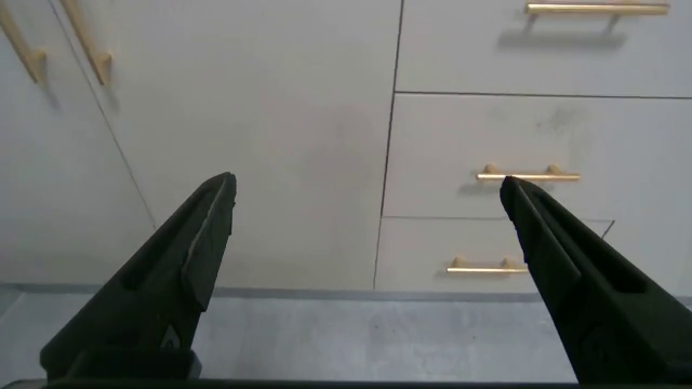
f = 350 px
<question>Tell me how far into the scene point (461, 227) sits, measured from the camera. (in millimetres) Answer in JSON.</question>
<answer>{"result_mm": 575}</answer>
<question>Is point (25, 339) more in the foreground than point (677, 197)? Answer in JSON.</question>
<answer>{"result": false}</answer>
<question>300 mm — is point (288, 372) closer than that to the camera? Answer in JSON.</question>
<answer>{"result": false}</answer>
